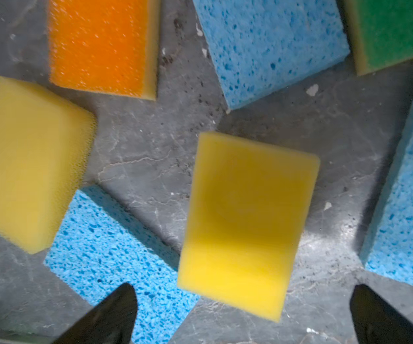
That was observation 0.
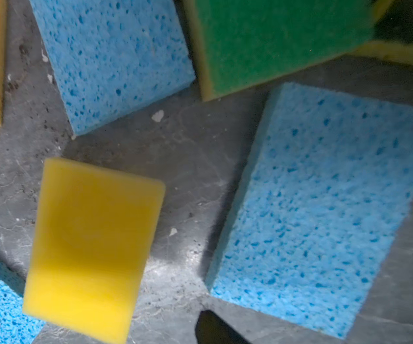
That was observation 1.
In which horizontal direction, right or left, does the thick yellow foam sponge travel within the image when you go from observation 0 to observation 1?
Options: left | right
left
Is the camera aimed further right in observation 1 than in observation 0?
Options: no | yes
yes
